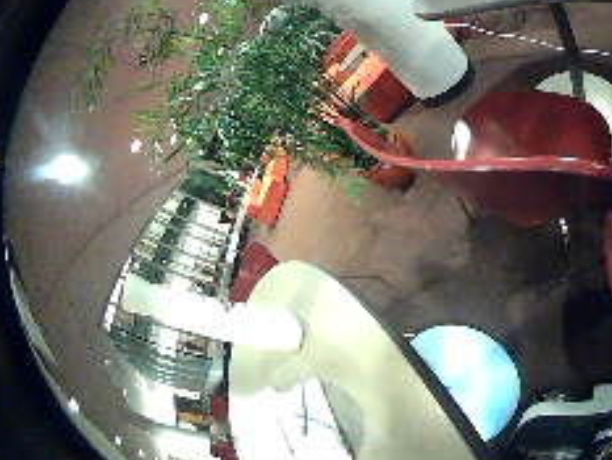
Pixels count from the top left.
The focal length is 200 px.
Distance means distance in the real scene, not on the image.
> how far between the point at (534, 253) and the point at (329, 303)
2.8 ft
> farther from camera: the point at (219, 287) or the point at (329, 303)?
The point at (219, 287)
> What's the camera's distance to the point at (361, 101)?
4.7 ft
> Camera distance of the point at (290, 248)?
9.6 ft
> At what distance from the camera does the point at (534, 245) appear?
1.4 ft
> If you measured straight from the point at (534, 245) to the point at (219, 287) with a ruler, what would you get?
18.6 ft
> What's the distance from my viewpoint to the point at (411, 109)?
4.5 ft
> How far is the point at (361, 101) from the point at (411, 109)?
1.5 ft
